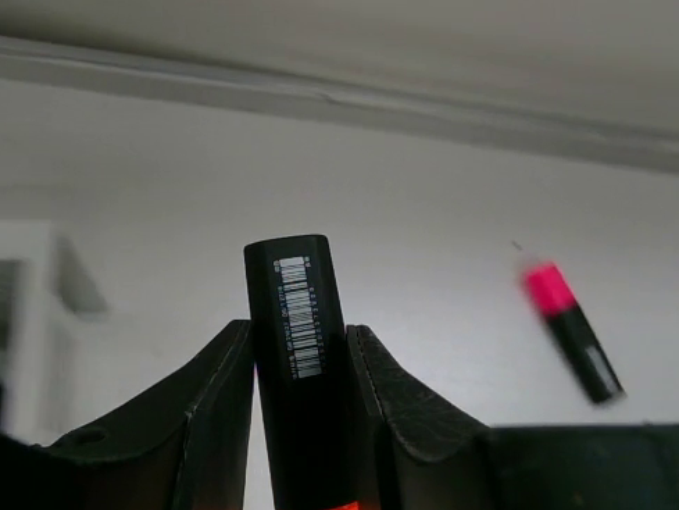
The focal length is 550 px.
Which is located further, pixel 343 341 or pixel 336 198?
pixel 336 198

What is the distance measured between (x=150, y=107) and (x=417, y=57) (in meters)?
0.20

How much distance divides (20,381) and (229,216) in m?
0.20

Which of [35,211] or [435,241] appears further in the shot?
[435,241]

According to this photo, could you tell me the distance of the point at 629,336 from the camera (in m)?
0.41

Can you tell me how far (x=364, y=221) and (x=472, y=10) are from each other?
6.35 inches

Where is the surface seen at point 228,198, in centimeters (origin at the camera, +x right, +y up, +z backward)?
(-7.8, 4.0, -38.0)

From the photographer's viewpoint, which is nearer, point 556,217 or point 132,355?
point 132,355

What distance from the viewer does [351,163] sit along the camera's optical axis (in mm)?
413

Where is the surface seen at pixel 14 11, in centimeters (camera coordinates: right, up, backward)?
(-24.1, 18.0, -39.7)

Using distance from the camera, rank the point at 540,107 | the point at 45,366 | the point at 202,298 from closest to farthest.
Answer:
1. the point at 45,366
2. the point at 202,298
3. the point at 540,107

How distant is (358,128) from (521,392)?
0.749 feet

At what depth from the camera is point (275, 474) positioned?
136 mm

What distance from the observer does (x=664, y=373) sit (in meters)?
0.41

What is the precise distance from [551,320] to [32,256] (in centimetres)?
33.1

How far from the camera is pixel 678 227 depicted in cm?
46.1

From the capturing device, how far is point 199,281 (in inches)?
13.91

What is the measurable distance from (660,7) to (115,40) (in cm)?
39.0

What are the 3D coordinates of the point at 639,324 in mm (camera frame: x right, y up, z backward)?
(228, -53, -417)

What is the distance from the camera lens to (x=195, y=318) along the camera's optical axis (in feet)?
1.13

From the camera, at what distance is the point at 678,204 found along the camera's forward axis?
0.47 m

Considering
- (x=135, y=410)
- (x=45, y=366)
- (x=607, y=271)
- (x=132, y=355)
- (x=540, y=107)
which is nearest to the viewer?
(x=135, y=410)

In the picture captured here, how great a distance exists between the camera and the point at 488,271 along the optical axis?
1.326 feet
